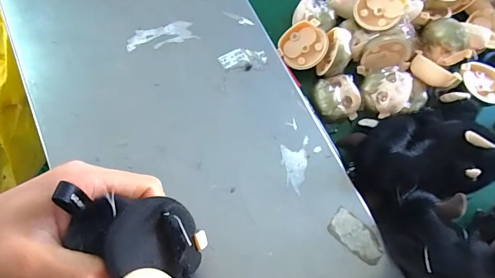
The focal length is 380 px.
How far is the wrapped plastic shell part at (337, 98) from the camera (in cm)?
38.6
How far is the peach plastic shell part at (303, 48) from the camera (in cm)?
39.7
